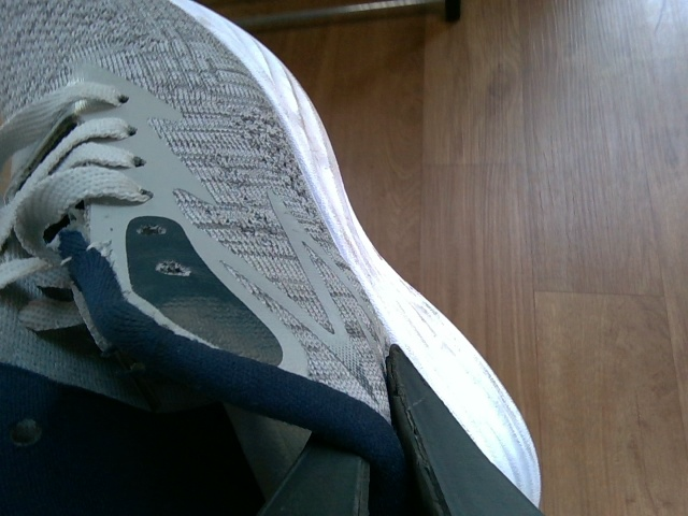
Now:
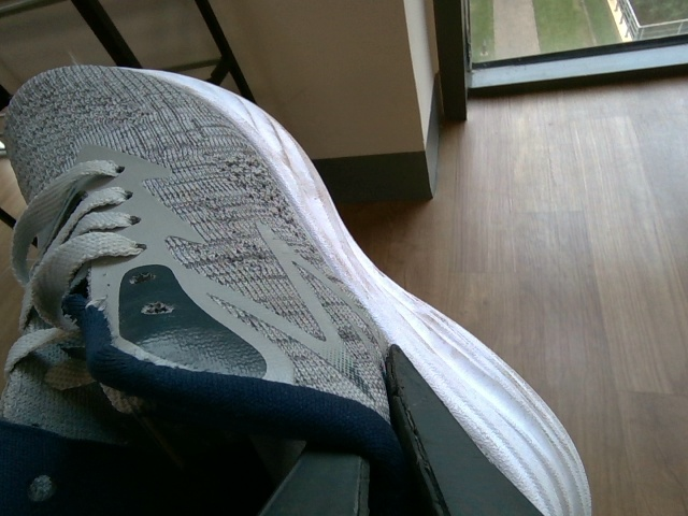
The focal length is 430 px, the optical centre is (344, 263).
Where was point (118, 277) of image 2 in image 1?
moved
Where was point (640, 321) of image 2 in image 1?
[648, 171]
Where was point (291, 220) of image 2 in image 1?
moved
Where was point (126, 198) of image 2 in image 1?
moved
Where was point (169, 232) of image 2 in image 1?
moved
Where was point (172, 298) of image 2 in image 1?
on the gripper
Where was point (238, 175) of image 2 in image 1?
moved
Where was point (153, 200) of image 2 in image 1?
moved
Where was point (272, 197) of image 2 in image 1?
moved
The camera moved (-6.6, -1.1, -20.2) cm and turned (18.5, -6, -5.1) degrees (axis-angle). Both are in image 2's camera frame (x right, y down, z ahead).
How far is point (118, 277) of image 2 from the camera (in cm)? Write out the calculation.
Same point in image 1: it moved, so can't triangulate
Estimated depth ≈ 8.3 cm
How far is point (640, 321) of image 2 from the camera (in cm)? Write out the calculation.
Same point in image 1: (648, 171)
Lens distortion: small
With the camera's turn undone = (648, 171) rotated by (-18.5, 6, 5.1) degrees = (720, 341)
Parallax in x = 720 - 640 = 80 px
Pixels from centre = 720 - 344 = 376 px
Depth = (focal length * move right - pixels from centre * move ahead) / parallax = (430 * (-6.6) - 376 * (-20.2)) / 80 = (-2838 - (-7595.2)) / 80 = 4757.2 / 80 = 59.5 cm
